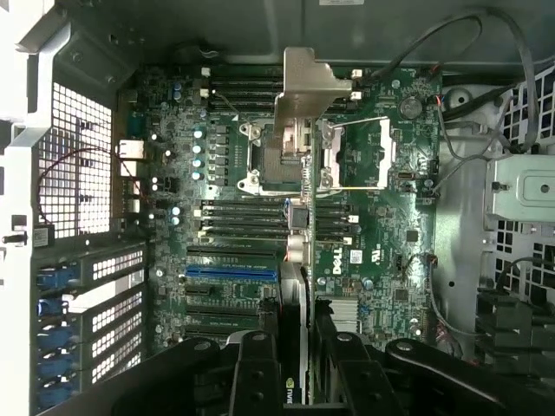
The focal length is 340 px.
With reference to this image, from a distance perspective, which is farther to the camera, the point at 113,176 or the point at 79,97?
the point at 113,176

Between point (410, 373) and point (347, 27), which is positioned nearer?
point (410, 373)

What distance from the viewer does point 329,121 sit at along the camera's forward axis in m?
0.33

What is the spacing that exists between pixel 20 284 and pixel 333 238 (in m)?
0.25

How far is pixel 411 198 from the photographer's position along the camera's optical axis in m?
0.33

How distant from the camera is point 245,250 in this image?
1.110 ft

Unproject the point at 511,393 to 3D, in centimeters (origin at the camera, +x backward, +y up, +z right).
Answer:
(-7.7, -4.2, 5.4)

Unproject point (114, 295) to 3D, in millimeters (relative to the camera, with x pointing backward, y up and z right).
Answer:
(-288, -71, -138)

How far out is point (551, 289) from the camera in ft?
0.85

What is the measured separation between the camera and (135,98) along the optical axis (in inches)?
12.61

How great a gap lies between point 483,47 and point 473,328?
26.2 cm

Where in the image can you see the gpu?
[308,83]

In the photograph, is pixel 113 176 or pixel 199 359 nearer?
pixel 199 359

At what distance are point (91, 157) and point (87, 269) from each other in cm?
9.5

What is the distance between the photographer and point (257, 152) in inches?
13.26

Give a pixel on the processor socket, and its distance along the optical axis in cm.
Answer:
(355, 157), 33.2 cm

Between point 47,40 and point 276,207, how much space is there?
0.711 feet

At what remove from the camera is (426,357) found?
0.10 m

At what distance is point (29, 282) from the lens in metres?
0.20
